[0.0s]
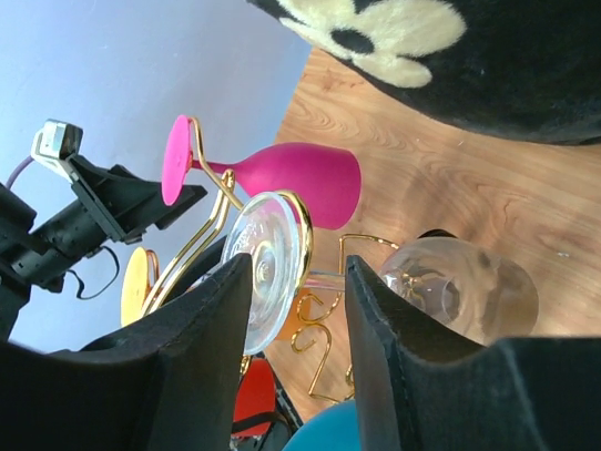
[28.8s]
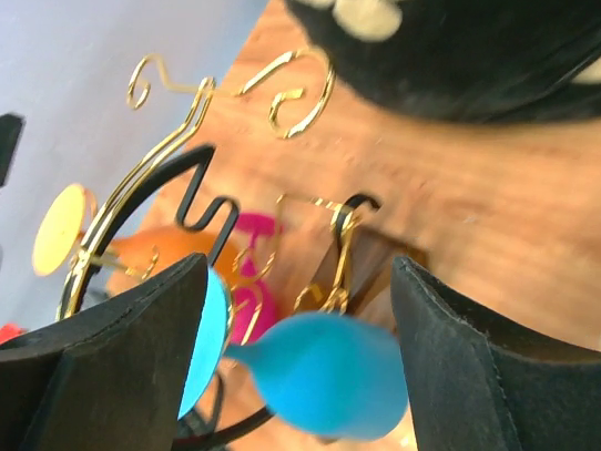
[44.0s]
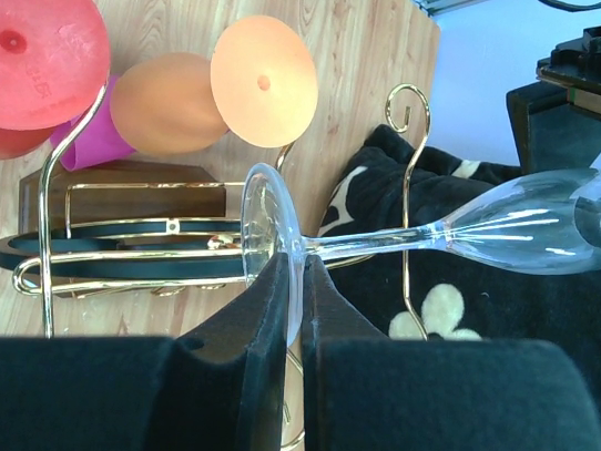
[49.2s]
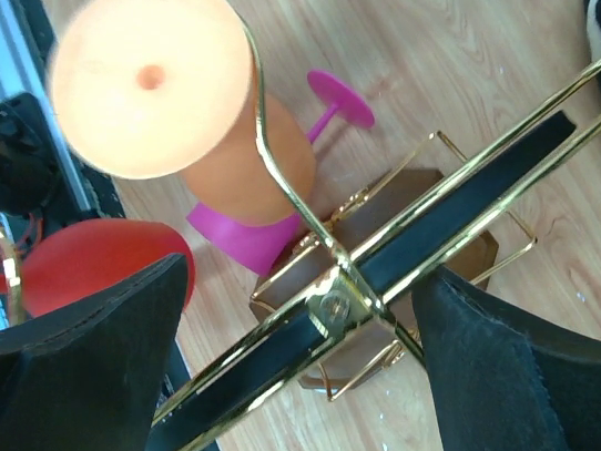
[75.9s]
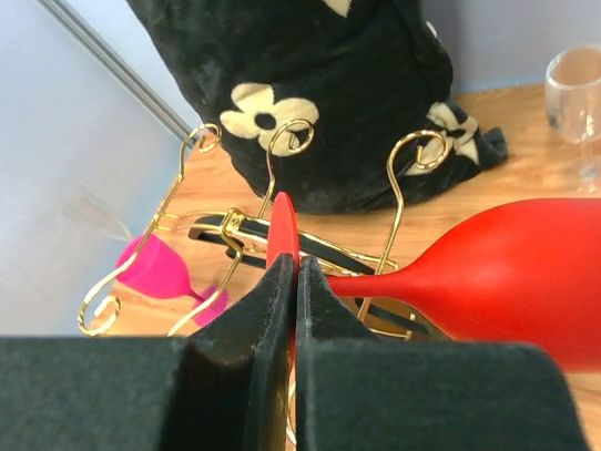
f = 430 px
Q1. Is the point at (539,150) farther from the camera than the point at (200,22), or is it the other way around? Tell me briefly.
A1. It would be the point at (539,150).

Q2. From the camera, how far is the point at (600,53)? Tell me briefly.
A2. Estimated at 39.1 centimetres.

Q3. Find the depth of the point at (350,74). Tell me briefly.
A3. Approximately 44.8 centimetres.

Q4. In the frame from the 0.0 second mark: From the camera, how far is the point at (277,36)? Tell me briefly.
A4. Around 80.8 centimetres.

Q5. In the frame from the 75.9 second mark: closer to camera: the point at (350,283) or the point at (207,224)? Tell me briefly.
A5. the point at (350,283)

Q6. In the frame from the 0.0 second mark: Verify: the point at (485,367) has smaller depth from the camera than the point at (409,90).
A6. yes

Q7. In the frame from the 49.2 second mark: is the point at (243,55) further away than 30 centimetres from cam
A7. no

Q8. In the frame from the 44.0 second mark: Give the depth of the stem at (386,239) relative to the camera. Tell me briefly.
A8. It's 17.9 centimetres away.

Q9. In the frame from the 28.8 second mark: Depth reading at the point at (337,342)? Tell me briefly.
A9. Maybe 26.3 centimetres.

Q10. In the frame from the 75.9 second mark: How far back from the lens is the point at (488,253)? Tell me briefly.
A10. It's roughly 17.2 centimetres from the lens.

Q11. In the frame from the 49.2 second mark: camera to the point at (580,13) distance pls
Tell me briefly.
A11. It's about 40.0 centimetres away.

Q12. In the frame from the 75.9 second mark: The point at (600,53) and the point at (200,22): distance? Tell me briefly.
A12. Looks like 38.4 centimetres.

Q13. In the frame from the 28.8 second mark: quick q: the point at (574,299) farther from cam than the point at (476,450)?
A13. yes

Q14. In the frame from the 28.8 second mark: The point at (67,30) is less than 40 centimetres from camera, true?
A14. no

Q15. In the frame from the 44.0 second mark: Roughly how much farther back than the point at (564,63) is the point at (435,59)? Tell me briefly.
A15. About 62.0 centimetres.

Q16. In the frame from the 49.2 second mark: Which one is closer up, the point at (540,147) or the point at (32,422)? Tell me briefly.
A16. The point at (32,422), I think.

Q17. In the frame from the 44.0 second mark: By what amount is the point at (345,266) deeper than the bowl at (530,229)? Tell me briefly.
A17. Something like 34.0 centimetres.

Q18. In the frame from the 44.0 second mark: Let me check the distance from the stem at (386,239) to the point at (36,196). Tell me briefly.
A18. Roughly 35.8 centimetres.

